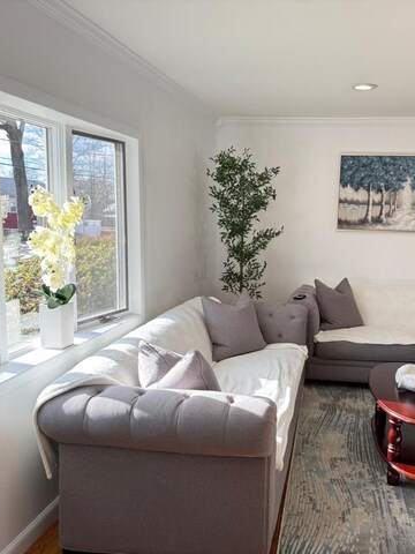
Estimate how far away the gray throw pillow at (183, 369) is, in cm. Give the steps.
Opposite edges: (137, 365), (212, 368)
Physical span ≈ 35.2 cm
Span in pixels = sqrt((212 - 137)^2 + (368 - 365)^2) = 75 px
Focal length ≈ 460 px
Depth = focal length * physical span / span in pixels = 460 * 35.2 / 75 = 215.9 cm
